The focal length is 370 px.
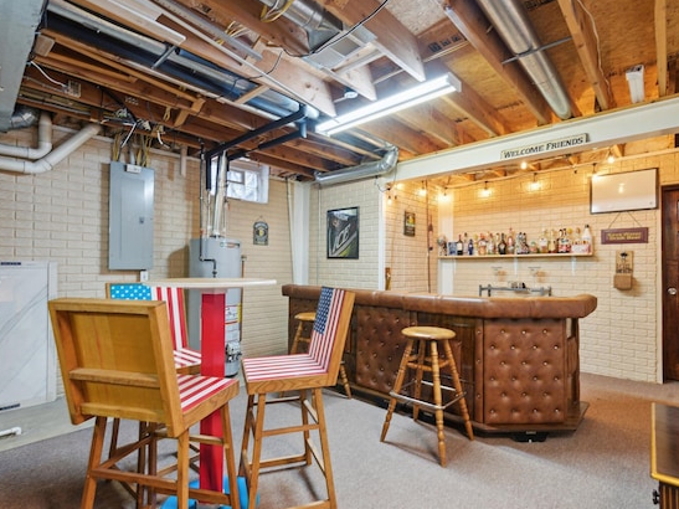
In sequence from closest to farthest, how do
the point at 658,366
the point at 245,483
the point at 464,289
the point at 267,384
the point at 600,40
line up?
the point at 267,384
the point at 245,483
the point at 600,40
the point at 658,366
the point at 464,289

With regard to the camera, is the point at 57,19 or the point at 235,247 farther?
the point at 235,247

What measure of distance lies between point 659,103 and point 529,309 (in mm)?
2041

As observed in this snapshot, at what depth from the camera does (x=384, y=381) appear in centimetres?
331

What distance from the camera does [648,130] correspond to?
304 centimetres

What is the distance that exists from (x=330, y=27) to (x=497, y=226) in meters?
4.20

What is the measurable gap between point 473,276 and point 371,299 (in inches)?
113

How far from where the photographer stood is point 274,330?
17.7 ft

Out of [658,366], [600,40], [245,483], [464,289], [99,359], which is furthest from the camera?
[464,289]

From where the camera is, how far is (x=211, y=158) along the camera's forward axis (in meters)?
4.39

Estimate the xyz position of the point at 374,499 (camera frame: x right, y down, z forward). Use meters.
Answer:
(0.19, 1.35, 2.00)

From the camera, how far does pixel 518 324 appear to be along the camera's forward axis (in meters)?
2.73

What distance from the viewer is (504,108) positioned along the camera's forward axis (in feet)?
13.2

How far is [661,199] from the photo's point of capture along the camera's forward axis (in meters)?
4.21

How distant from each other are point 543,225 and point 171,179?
4.89 metres

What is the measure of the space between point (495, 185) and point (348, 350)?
139 inches

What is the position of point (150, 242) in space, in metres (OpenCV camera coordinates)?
(-2.06, -0.13, 4.00)

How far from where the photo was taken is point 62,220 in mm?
3596

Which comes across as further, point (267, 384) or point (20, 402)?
point (20, 402)

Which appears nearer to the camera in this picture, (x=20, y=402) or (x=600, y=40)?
(x=600, y=40)

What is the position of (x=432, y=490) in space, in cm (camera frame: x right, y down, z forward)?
(53, 136, 209)

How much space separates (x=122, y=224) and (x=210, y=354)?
8.78 feet

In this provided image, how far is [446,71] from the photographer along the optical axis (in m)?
2.82
